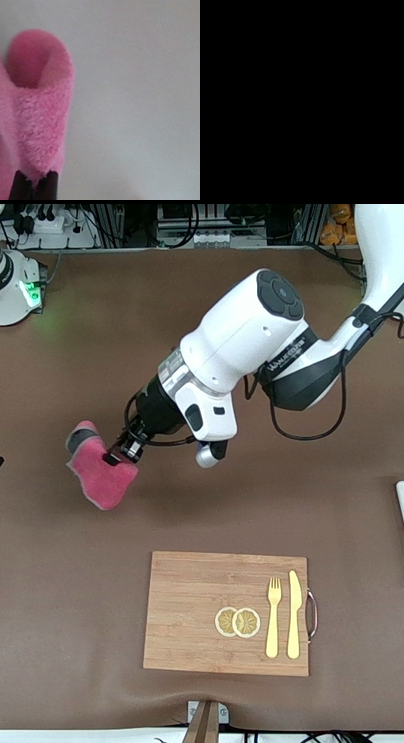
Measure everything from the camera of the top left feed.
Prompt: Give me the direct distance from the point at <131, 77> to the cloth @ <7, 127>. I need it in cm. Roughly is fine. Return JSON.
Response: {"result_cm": 47}

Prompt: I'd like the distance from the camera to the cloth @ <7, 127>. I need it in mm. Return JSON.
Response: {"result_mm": 148}

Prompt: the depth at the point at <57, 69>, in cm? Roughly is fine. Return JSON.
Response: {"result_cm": 15}

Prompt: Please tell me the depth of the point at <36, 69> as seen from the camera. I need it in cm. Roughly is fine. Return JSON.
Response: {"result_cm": 17}

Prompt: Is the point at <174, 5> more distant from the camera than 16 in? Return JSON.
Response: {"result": true}

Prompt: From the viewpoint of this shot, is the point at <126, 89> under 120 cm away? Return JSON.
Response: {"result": true}

